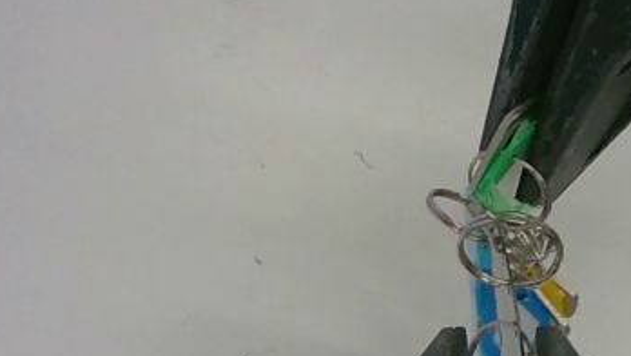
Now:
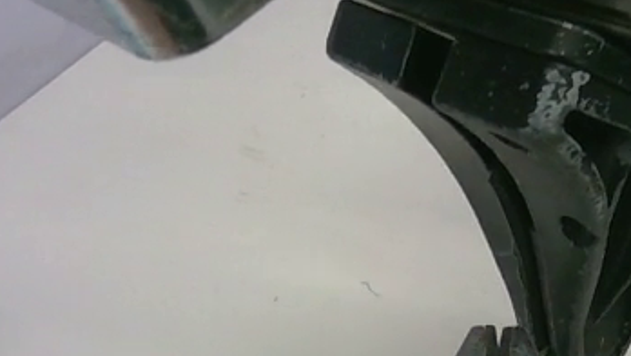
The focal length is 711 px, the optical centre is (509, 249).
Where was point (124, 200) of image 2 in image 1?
[92, 46]
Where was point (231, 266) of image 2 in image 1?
[212, 126]
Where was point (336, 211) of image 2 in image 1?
[326, 73]
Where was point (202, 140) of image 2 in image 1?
out of view
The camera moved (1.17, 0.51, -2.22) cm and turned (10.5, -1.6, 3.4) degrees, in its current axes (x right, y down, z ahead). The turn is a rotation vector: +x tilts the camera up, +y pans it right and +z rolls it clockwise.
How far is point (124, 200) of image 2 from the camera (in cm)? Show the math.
Match in image 1: (92, 46)
Lens distortion: small
Corrected for the turn = (92, 46) rotated by (-10.5, 1.6, -3.4) degrees = (124, 206)
Shift in y = 206 - 200 = 6 px, too small to triangulate
Depth by eye ≈ 50.7 cm
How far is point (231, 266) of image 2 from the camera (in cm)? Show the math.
Match in image 1: (212, 126)
Lens distortion: small
Corrected for the turn = (212, 126) rotated by (-10.5, 1.6, -3.4) degrees = (236, 275)
Shift in y = 275 - 266 = 9 px, too small to triangulate
Depth by eye ≈ 45.7 cm
